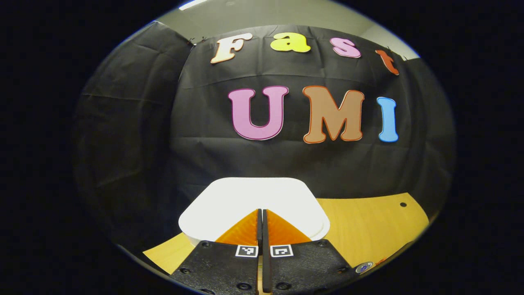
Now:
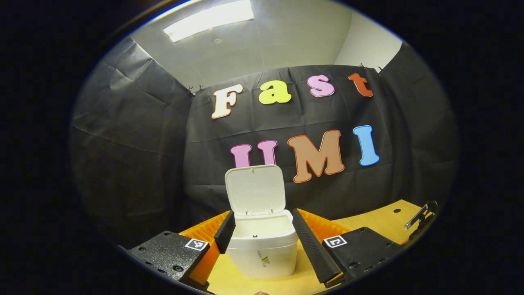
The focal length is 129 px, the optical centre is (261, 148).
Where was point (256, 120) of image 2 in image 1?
[264, 64]
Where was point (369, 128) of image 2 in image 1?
[393, 102]
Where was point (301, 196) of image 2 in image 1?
[308, 162]
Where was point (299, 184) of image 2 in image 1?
[308, 146]
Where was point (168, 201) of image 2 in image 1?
[149, 159]
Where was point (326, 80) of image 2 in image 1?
[352, 45]
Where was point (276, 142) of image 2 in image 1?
[288, 89]
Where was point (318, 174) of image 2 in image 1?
[333, 137]
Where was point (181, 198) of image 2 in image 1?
[165, 155]
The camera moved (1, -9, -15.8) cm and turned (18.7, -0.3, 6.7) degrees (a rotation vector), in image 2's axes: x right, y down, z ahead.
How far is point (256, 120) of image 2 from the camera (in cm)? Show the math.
Same point in image 1: (264, 64)
Lens distortion: too large to triangulate
Estimated depth ≈ 86.7 cm
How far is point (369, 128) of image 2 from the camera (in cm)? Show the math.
Same point in image 1: (393, 102)
Lens distortion: too large to triangulate
Estimated depth ≈ 62.7 cm
